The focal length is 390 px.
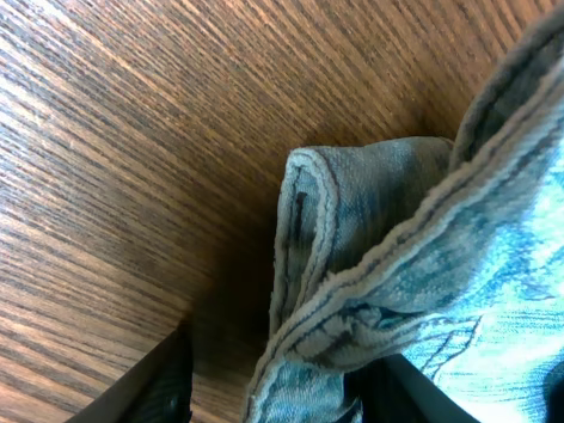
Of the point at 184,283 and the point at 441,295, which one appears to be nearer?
the point at 441,295

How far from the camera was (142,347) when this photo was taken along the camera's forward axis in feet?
0.31

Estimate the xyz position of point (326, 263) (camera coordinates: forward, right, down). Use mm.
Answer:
(74, 8, 10)

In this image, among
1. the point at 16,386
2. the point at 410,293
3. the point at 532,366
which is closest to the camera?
the point at 410,293

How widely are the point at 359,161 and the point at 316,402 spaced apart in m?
0.05

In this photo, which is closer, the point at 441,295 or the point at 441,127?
the point at 441,295

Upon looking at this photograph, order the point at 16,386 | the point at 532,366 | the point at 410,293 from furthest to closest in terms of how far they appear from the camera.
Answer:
the point at 532,366
the point at 16,386
the point at 410,293

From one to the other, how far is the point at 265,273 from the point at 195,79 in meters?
0.05

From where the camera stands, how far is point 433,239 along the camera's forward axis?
0.07 metres

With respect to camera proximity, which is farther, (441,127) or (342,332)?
(441,127)

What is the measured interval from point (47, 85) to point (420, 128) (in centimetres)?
8.0

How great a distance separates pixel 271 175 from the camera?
0.09 m

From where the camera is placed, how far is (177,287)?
9.1 centimetres

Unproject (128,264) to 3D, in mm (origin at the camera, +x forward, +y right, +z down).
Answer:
(86, -34, 12)

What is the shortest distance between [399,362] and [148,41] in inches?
3.01

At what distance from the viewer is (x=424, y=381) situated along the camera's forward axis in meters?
0.07

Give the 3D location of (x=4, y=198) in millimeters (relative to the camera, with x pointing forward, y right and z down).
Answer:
(73, -53, -2)

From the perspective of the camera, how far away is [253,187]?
8.7 centimetres

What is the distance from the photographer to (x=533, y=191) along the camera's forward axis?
62mm

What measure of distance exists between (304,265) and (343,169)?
0.02m

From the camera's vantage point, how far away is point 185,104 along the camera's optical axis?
0.251 feet

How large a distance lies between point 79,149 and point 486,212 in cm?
7.5

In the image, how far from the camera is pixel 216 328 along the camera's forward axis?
3.90 inches
